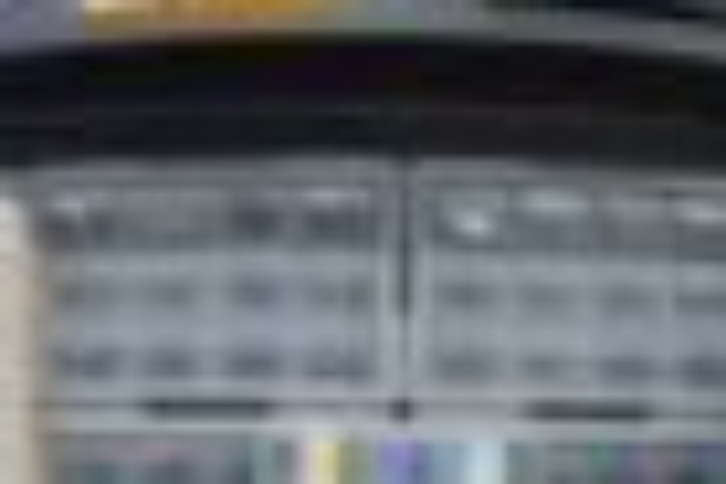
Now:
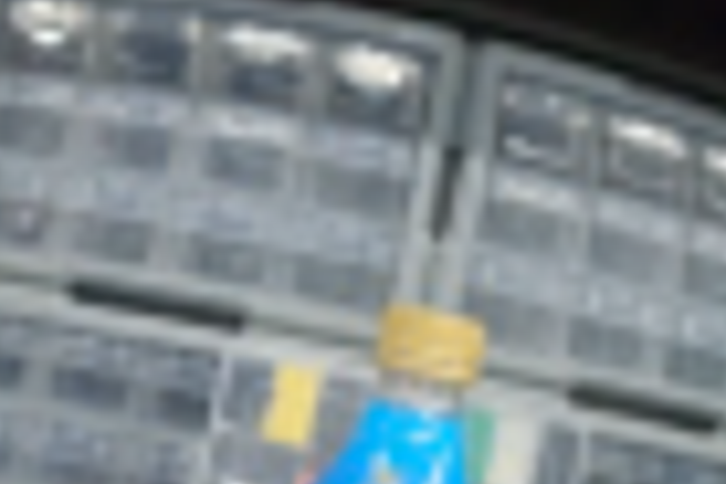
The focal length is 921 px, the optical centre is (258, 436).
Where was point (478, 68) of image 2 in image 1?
[411, 181]
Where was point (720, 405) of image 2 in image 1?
[652, 395]
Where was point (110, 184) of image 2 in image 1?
[156, 324]
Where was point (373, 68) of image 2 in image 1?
[333, 199]
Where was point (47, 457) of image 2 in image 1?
out of view
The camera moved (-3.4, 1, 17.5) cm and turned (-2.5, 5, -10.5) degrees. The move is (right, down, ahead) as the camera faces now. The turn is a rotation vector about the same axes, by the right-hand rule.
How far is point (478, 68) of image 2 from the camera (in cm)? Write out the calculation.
In image 1: (411, 181)
Lens distortion: too large to triangulate
Depth by eye ≈ 47.7 cm
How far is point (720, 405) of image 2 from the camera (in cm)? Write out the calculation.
In image 1: (652, 395)
Lens distortion: too large to triangulate
Depth by eye ≈ 50.5 cm
